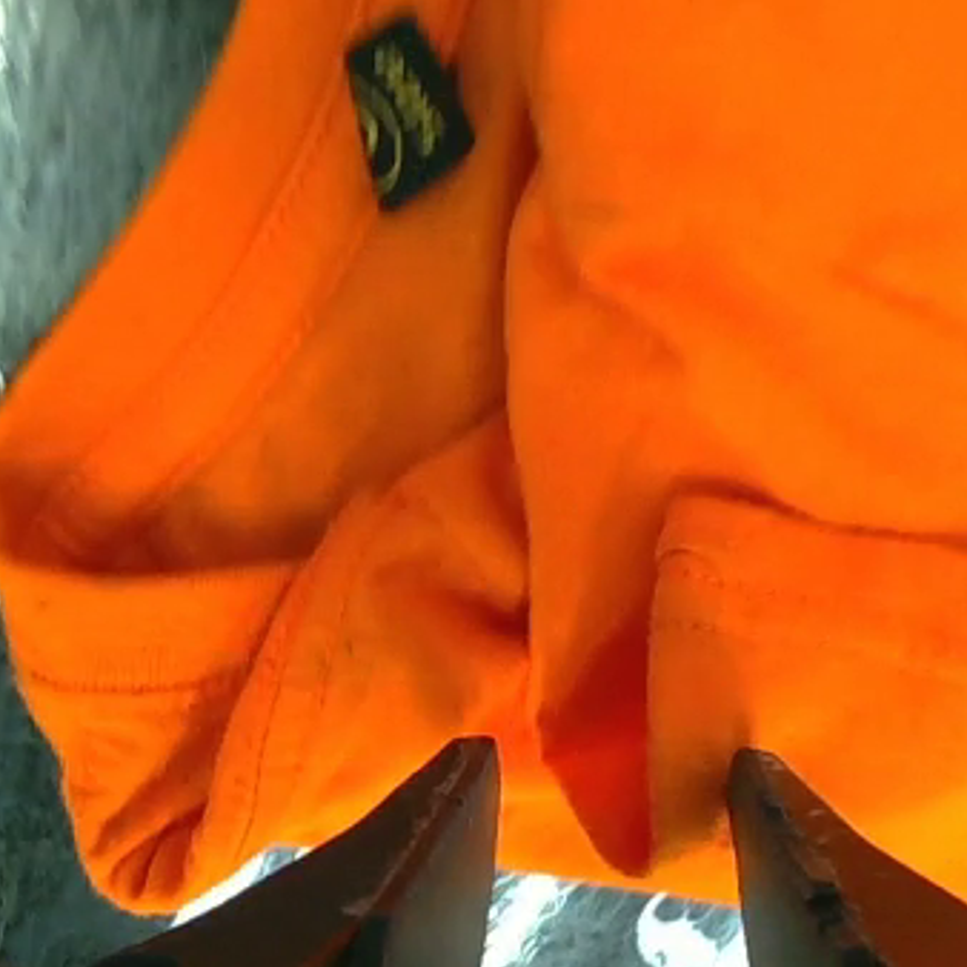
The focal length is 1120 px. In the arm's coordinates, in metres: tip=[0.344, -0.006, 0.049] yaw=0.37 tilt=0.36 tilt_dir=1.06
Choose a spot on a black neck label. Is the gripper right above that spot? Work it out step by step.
Black neck label: pixel (410, 118)
Where the gripper would land: (591, 710)
Error right in the picture ≈ -0.016 m
Error up in the picture ≈ 0.077 m
Picture right, in the arm's axes = (cos(yaw), sin(yaw)) = (cos(0.37), sin(0.37)) = (0.932, 0.362)
Picture up, in the arm's axes = (-sin(yaw), cos(yaw)) = (-0.362, 0.932)
Move = error right × picture right + error up × picture up = -0.016 × (0.932, 0.362) + 0.077 × (-0.362, 0.932) = (-0.043, 0.066) m
Goal = tip + move = (0.344, -0.006) + (-0.043, 0.066) = (0.301, 0.060) m
Length of the move = √((-0.043)² + 0.066²) = 0.079 m
Lined up (within 0.02 m)? 0.079 ≥ 0.02, so no
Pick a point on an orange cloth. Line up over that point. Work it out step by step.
Orange cloth: pixel (945, 367)
Where the gripper would land: (591, 710)
Error right in the picture ≈ 0.050 m
Error up in the picture ≈ 0.045 m
Picture right, in the arm's axes = (cos(yaw), sin(yaw)) = (cos(0.37), sin(0.37)) = (0.932, 0.362)
Picture up, in the arm's axes = (-sin(yaw), cos(yaw)) = (-0.362, 0.932)
Move = error right × picture right + error up × picture up = 0.050 × (0.932, 0.362) + 0.045 × (-0.362, 0.932) = (0.030, 0.060) m
Goal = tip + move = (0.344, -0.006) + (0.030, 0.060) = (0.374, 0.054) m
Length of the move = √(0.030² + 0.060²) = 0.067 m
Lined up before the move (within 0.02 m)? 0.067 ≥ 0.02, so no
